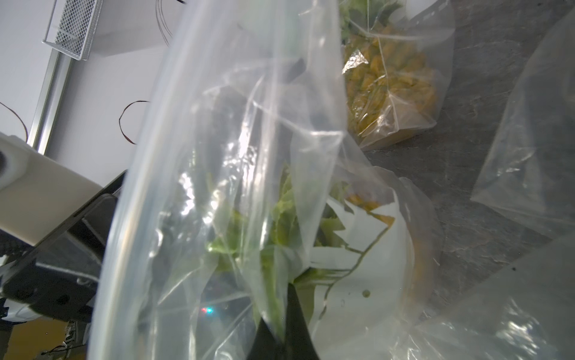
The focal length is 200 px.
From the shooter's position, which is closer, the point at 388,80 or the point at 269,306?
the point at 269,306

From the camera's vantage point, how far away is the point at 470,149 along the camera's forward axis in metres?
0.207

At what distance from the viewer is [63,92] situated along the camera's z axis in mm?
450

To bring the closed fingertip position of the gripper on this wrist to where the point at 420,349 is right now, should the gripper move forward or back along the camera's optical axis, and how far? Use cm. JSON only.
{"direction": "forward", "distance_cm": 10.3}

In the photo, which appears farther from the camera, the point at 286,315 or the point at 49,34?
the point at 49,34

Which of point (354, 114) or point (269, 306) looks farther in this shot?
point (354, 114)

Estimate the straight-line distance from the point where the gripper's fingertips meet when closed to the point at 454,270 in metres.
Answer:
0.197

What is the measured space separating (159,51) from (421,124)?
62.4 cm

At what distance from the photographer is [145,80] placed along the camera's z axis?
20.92 inches

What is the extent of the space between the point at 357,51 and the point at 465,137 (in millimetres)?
143

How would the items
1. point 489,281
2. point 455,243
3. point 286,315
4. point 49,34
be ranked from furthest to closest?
point 49,34, point 455,243, point 489,281, point 286,315

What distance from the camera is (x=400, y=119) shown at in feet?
0.574

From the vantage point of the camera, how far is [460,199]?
20.3 cm

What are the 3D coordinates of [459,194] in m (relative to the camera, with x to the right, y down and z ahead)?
(0.182, 0.015, 0.205)

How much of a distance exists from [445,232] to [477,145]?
89 millimetres

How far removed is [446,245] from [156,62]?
69.2cm

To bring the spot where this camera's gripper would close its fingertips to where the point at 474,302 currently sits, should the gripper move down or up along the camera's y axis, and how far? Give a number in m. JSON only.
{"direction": "down", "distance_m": 0.053}

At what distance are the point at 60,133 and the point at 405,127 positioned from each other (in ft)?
2.323

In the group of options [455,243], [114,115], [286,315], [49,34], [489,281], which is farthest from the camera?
[114,115]

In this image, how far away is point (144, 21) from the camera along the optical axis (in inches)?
19.32

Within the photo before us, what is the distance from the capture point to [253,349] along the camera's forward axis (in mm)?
59

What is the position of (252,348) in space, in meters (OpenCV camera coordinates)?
(-0.009, 0.047, 0.060)

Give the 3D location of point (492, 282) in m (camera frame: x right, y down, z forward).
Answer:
(0.184, 0.084, 0.175)

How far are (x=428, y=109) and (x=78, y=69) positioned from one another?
0.682m

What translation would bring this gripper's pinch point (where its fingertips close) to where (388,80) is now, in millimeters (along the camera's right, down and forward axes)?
(99, -135, 91)

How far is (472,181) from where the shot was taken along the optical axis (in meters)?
0.200

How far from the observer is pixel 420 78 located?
18.4 centimetres
